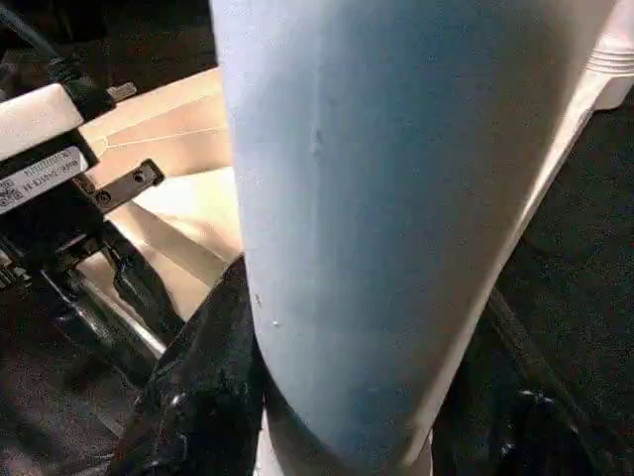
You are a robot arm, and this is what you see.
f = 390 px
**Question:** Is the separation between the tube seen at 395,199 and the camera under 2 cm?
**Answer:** nope

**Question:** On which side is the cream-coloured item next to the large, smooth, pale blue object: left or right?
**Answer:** Left

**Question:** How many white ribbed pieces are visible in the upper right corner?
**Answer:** There is one white ribbed piece.

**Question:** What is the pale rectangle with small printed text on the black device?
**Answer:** It is a printed label.

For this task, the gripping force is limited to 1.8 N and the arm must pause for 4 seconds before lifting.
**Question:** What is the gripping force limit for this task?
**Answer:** 1.8 N

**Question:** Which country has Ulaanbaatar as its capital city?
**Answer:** Ulaanbaatar is the capital city of Mongolia.

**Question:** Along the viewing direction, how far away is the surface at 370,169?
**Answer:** 4.4 cm

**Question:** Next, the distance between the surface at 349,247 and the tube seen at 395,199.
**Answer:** 0.9 cm

